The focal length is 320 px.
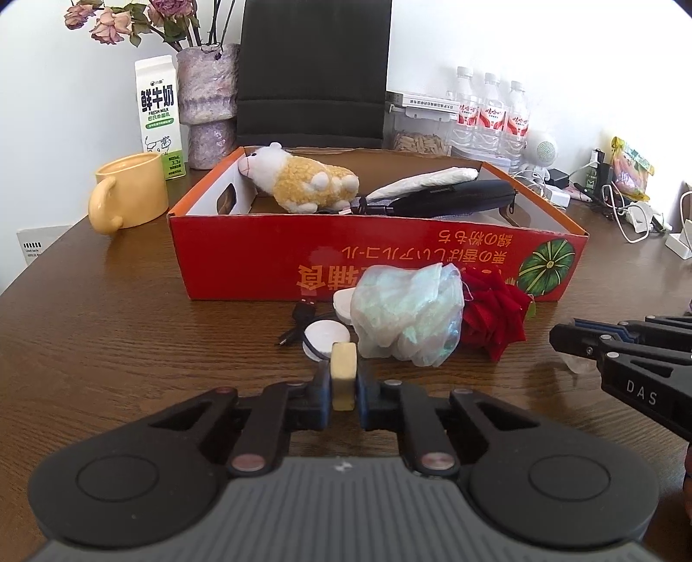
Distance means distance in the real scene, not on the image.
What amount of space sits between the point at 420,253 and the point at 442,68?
1.746 feet

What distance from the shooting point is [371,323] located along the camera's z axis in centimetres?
16.4

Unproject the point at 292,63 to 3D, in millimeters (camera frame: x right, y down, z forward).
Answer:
(-85, -373, 434)

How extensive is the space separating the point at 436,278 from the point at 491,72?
0.611 metres

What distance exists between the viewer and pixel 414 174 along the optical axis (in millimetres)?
400

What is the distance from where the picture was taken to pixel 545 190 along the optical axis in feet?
1.686

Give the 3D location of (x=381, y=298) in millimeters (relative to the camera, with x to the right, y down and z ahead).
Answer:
(19, 5, 162)

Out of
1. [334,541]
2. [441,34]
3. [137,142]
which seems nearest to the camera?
[334,541]

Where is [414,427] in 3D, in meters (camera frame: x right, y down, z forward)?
(0.017, 0.034, 0.073)

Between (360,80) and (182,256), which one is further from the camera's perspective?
(360,80)

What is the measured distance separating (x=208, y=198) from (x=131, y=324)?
12.1cm

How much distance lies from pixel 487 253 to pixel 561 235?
2.73 inches

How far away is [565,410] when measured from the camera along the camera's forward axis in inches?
6.31

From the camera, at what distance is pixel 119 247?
0.295 meters

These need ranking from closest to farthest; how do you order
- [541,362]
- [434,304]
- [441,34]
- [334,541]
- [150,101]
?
[334,541], [434,304], [541,362], [150,101], [441,34]

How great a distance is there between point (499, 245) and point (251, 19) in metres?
0.525

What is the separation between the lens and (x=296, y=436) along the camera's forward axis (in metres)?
0.149

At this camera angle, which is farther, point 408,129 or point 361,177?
point 408,129

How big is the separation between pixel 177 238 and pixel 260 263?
0.060 meters

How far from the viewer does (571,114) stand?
1.750 ft

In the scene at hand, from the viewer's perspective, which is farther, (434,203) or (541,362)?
(434,203)

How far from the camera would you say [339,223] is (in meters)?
0.195

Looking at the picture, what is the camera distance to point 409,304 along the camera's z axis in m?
0.159
